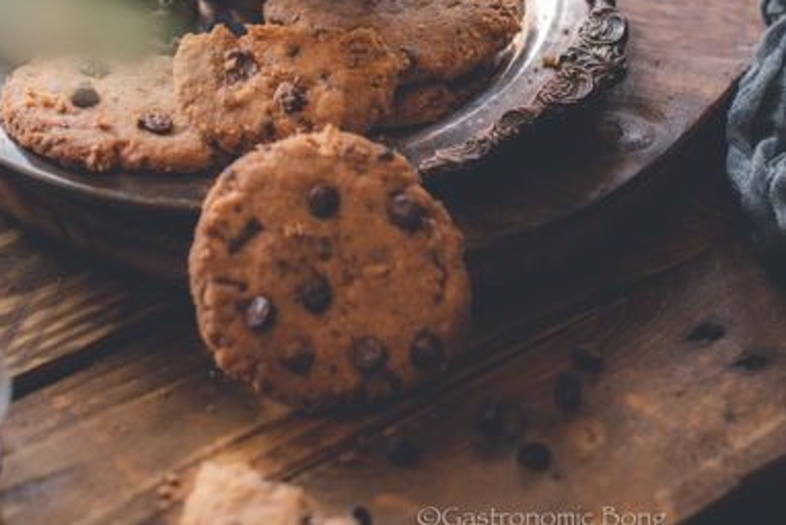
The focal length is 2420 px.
Please tell me the depth of the cookie on tray at (328, 272) as seen from the camera. Answer in cm.
54.6 centimeters

How far would I have to move to get from the cookie on tray at (328, 272) to pixel (134, 367) in a straight line in cm?
5.6 centimeters

what is distance of pixel (134, 367) to the camera
Answer in cm.
56.7 centimeters

Camera distance of pixel (56, 151) in cm?
57.6 centimeters

Need depth of pixel (439, 295) from the camera. Answer in cm.
54.9 centimeters

How long would a straight line from pixel (424, 351) to pixel (439, 295) be in cm?
1.3 centimeters

Depth reading at pixel (424, 351) in cm?
54.7 centimeters

